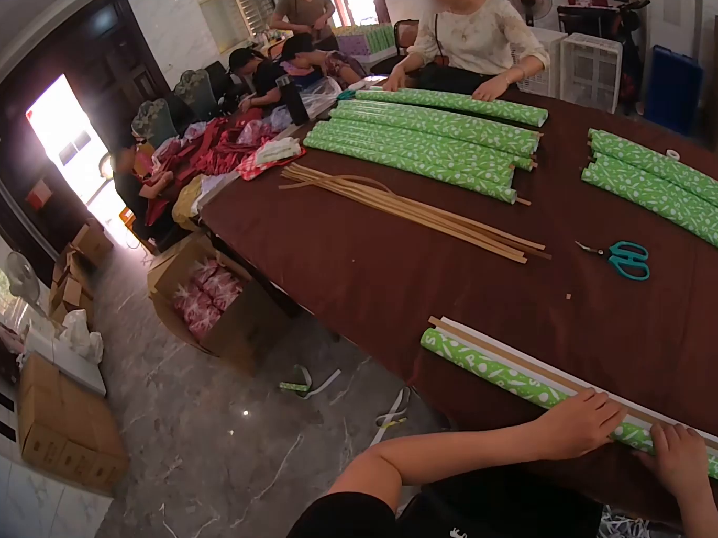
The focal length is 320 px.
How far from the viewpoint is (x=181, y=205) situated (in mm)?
1693

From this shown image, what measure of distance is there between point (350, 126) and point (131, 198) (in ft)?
6.081

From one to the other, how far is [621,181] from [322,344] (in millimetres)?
1334

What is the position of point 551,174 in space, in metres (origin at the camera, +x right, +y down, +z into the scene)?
(0.419, -0.211, 0.596)

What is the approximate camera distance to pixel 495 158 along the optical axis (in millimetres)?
648

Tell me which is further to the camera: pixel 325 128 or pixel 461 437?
pixel 325 128

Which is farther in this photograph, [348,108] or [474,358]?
[348,108]

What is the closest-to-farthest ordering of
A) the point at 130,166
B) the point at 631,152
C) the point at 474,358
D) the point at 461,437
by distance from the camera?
the point at 461,437 < the point at 474,358 < the point at 631,152 < the point at 130,166

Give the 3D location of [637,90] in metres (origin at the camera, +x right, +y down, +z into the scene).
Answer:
(2.343, -1.585, 1.661)

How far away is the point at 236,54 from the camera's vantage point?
2.101 meters

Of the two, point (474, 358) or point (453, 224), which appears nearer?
point (474, 358)

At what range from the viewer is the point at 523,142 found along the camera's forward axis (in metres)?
0.622

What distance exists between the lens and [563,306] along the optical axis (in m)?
0.428

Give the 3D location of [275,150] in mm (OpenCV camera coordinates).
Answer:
(-285, -385, 986)

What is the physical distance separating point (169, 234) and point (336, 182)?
193.1 centimetres

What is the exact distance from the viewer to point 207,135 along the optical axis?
2.121m

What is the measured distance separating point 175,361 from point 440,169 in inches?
72.22

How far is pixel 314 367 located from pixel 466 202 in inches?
41.88

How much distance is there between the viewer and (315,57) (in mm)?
1648

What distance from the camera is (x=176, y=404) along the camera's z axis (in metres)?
1.525

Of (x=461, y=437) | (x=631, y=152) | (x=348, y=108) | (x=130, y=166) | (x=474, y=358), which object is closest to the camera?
(x=461, y=437)

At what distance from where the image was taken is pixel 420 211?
0.642 metres

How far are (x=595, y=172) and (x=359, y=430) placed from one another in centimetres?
116.2
